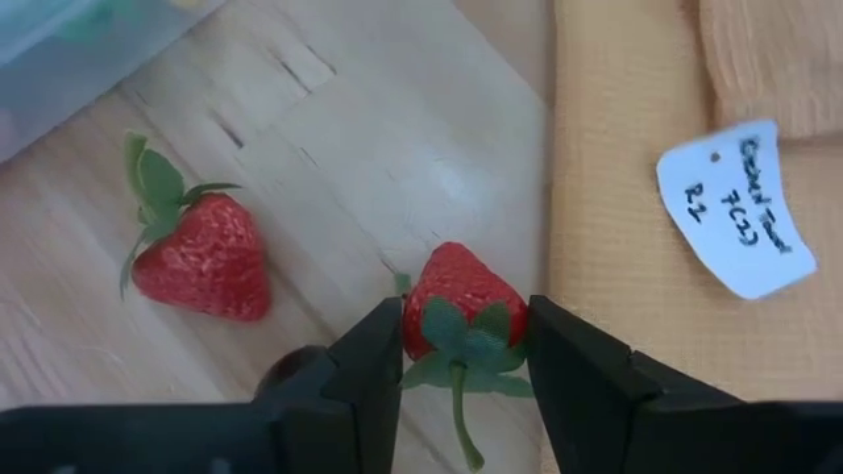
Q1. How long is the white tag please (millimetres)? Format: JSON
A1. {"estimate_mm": 48}

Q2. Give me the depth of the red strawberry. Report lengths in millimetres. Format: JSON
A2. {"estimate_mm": 102}

